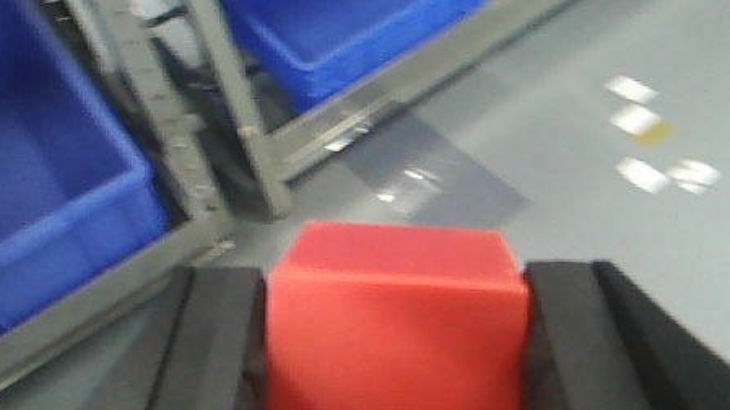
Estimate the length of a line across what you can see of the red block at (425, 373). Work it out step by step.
Physical size ≈ 3.5 cm
Opposite edges: (267, 369), (522, 377)
Apparent size = √((522 − 267)² + (377 − 369)²) = 255 px
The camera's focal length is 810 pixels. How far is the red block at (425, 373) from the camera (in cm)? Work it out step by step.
Distance from the camera = focal length × physical size / apparent size = 810 × 3.5 / 255 = 11.1 cm
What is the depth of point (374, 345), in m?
0.108
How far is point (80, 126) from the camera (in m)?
1.315
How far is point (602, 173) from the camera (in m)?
1.342
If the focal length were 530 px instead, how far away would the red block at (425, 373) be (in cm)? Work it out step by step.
Distance from the camera = focal length × physical size / apparent size = 530 × 3.5 / 255 = 7.3 cm
